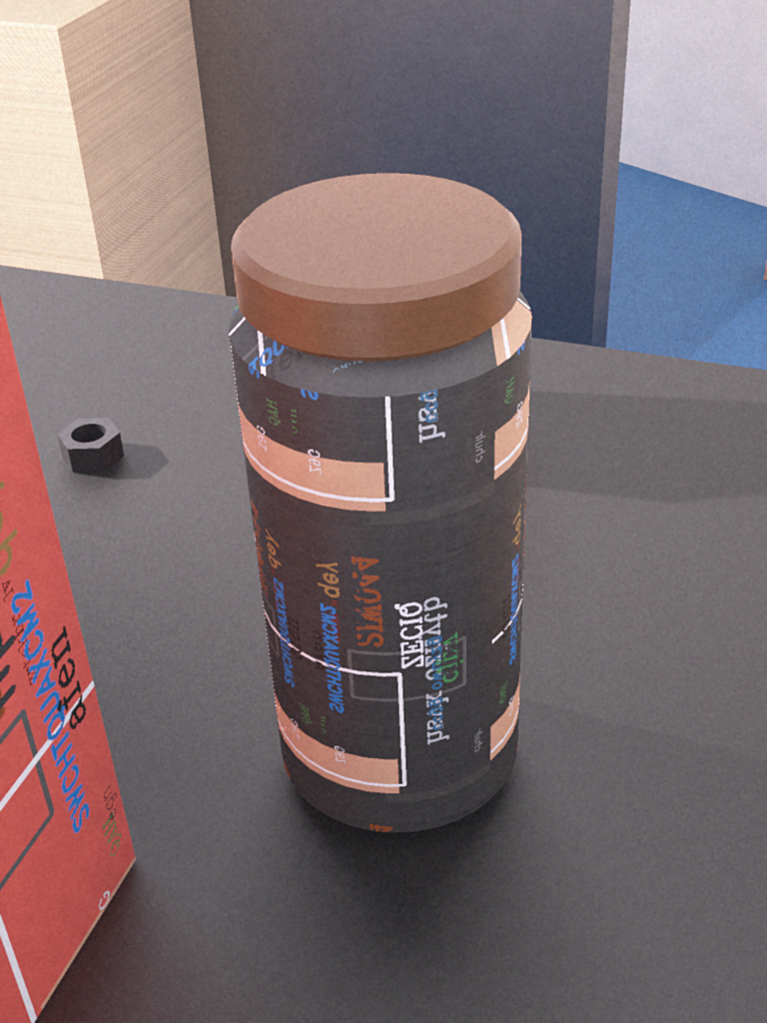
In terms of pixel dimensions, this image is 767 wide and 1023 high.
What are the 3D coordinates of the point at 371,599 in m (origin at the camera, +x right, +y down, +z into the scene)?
(-0.003, 0.018, 0.270)

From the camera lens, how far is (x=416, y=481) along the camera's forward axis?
0.828ft

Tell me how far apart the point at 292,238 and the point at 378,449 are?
4.4 cm

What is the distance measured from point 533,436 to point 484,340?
216 mm

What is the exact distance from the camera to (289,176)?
198.0cm

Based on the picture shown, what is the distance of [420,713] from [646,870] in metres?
0.070

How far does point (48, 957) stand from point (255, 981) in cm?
4.6

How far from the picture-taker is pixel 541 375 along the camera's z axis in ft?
1.620

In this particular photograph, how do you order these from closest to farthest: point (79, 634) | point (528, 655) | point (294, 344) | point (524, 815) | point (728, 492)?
point (294, 344), point (79, 634), point (524, 815), point (528, 655), point (728, 492)

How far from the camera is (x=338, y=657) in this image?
28.3cm

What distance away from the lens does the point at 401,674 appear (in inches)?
11.12

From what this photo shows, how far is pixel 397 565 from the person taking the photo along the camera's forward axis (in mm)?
264

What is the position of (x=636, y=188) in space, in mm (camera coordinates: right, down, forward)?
(570, -728, 2920)

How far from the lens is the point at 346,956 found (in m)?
0.294

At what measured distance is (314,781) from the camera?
315mm

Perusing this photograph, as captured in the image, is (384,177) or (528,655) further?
(528,655)

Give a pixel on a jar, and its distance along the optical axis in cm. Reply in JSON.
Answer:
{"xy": [387, 488], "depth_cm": 25.3}

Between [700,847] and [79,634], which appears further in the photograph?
[700,847]
